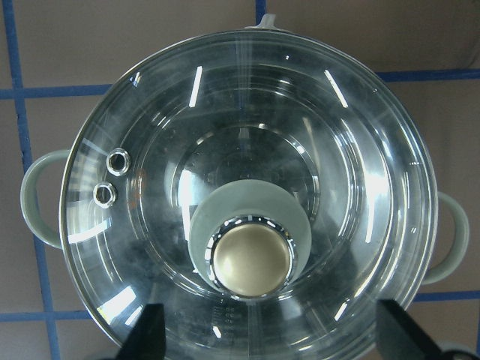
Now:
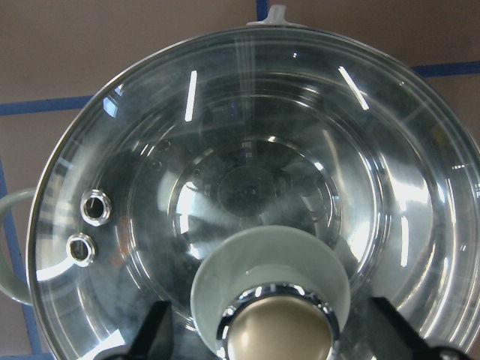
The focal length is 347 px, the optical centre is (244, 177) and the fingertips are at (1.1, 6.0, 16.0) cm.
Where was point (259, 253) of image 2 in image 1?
[242, 199]
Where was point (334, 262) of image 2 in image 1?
[301, 212]
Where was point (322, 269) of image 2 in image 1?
[290, 216]
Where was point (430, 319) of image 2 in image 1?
[380, 286]
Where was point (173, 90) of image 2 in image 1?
[183, 75]
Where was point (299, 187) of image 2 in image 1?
[284, 169]
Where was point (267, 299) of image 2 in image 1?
[245, 225]
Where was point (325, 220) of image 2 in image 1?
[306, 198]
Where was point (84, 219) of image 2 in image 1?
[108, 170]
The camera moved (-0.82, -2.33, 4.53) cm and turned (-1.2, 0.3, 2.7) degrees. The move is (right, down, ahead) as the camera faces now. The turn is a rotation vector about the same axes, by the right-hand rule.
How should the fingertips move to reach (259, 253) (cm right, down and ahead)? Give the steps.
Same point in image 1: (242, 199)
Lens distortion: small
With the camera's turn undone = (242, 199) rotated by (1.2, -0.3, -2.7) degrees = (241, 192)
Shift in y = 192 − 253 = -61 px
Pixels from centre = 192 − 177 = 15 px
Depth = (focal length × move down − pixels from centre × move ahead) ÷ shift = (347 × (-2.33) − 15 × 4.53) ÷ (-61) = (-808.51 − 67.95) ÷ (-61) = -876.46 ÷ (-61) = 14.4 cm
Right of the camera = (x − centre x) × depth ÷ focal length = (259 − 244) × 14.4 ÷ 347 = 0.6 cm
Down from the camera = (y − centre y) × depth ÷ focal length = (253 − 177) × 14.4 ÷ 347 = 3.2 cm
From the fingertips = (right, down, depth) − fingertips = (0.6, 3.2, 14.4) − (1.1, 6.0, 16.0) = (-0.5, -2.8, -1.6) cm
Between the fingers? no
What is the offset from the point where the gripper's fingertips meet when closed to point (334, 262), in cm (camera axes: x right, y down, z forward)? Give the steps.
Same point in image 1: (301, 212)
Lens distortion: small
With the camera's turn undone = (301, 212) rotated by (1.2, -0.3, -2.7) degrees = (300, 202)
Shift in y = 202 − 262 = -60 px
Pixels from centre = 202 − 177 = 25 px
Depth = (focal length × move down − pixels from centre × move ahead) ÷ shift = (347 × (-2.33) − 25 × 4.53) ÷ (-60) = (-808.51 − 113.25) ÷ (-60) = -921.76 ÷ (-60) = 15.4 cm
Right of the camera = (x − centre x) × depth ÷ focal length = (334 − 244) × 15.4 ÷ 347 = 4.0 cm
Down from the camera = (y − centre y) × depth ÷ focal length = (262 − 177) × 15.4 ÷ 347 = 3.8 cm
From the fingertips = (right, down, depth) − fingertips = (4.0, 3.8, 15.4) − (1.1, 6.0, 16.0) = (2.9, -2.2, -0.6) cm
Between the fingers? no
